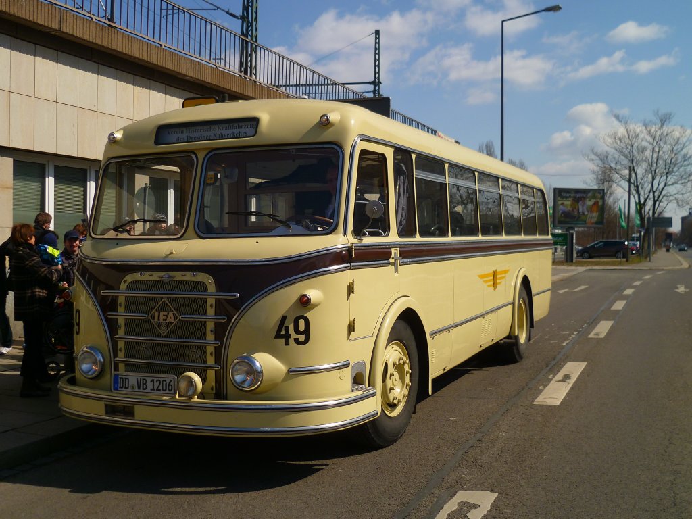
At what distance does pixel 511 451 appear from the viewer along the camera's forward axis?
5.87 meters

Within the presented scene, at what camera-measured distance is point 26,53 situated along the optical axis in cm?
1027

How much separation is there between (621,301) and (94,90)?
615 inches

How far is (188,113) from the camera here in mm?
5984

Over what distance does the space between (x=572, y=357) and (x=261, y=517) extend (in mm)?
7277

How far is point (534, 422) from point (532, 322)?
4646 mm

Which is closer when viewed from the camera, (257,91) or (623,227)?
(257,91)

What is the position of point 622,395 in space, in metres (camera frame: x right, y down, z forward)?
(3.02, 1.49, 7.97)

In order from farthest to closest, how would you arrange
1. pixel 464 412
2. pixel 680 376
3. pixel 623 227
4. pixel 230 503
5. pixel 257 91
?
pixel 623 227
pixel 257 91
pixel 680 376
pixel 464 412
pixel 230 503

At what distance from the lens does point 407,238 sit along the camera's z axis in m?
6.34

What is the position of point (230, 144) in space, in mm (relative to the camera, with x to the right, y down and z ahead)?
(-893, -893, 5656)

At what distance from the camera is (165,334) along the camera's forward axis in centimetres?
521

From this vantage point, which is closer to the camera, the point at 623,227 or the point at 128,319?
the point at 128,319

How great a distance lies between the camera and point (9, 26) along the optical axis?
9.95 metres

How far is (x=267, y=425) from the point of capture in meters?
4.90

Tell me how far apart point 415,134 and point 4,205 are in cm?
653

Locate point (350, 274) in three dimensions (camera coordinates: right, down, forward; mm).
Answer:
(32, 111, 5309)

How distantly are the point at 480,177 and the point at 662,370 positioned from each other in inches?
141

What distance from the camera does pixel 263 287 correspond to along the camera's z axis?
5.00 m

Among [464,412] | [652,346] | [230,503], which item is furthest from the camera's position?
[652,346]

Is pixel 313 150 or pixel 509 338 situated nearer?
pixel 313 150

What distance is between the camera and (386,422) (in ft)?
19.2

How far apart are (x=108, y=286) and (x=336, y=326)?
175 centimetres
